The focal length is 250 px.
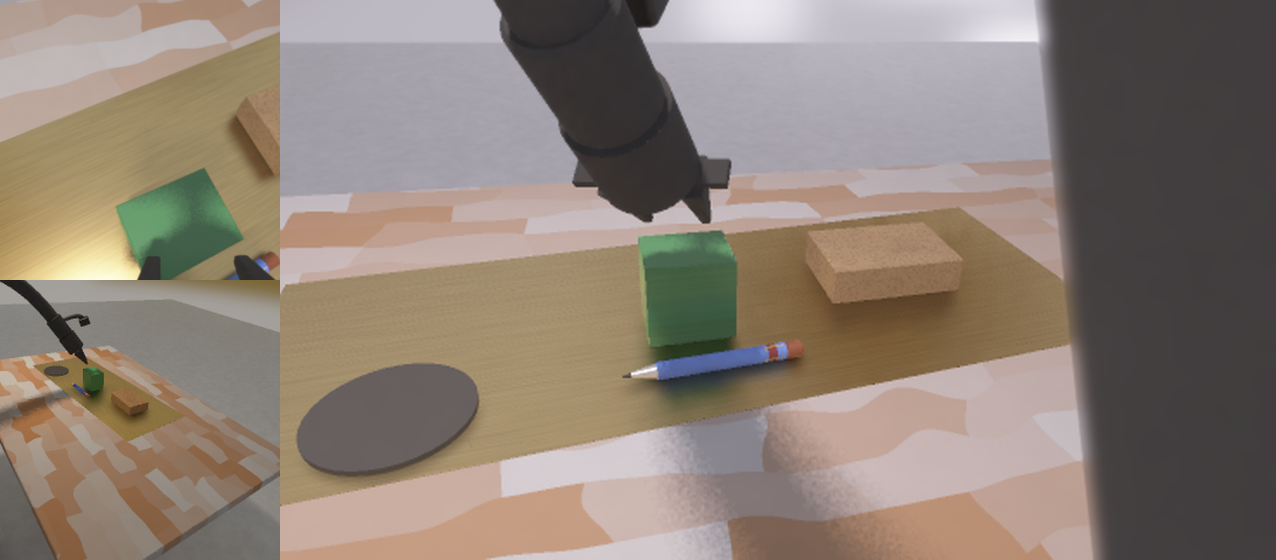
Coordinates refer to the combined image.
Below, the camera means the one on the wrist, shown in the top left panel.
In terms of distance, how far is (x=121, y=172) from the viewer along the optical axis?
0.240 metres

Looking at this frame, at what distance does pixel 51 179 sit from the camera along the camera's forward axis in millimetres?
235

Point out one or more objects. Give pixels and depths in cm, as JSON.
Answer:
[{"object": "block", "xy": [178, 224], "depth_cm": 15.4}]

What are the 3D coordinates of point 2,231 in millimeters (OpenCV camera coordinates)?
(-113, 76, 214)

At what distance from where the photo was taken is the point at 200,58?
30.8cm

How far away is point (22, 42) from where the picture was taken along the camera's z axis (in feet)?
1.006

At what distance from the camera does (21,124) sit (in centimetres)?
26.0

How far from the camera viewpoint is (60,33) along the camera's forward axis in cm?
31.5

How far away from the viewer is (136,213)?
157mm

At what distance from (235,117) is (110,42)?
0.169 metres

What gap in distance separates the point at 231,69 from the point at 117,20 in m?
0.150

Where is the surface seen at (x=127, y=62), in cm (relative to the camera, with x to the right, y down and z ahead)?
(-1.3, -8.7, 30.0)

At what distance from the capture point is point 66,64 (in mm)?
295
